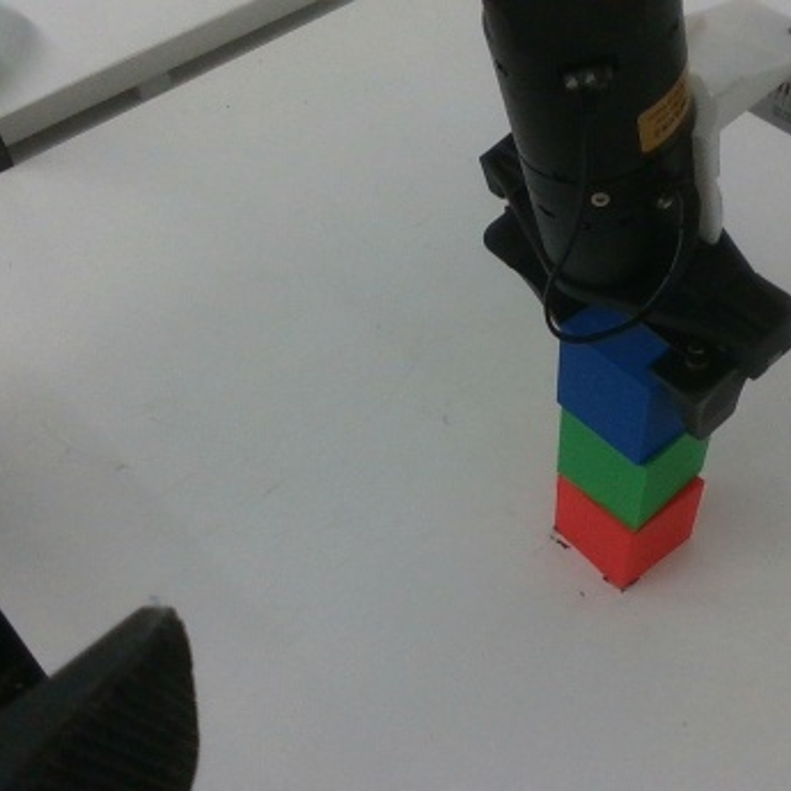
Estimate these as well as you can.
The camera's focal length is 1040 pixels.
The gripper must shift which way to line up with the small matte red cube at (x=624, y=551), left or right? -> Pretty sure it's right.
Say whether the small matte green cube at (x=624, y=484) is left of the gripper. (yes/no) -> No.
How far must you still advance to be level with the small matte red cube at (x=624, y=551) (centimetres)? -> Roughly 33.6 cm.
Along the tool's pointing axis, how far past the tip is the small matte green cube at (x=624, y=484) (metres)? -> Close to 0.315 m.
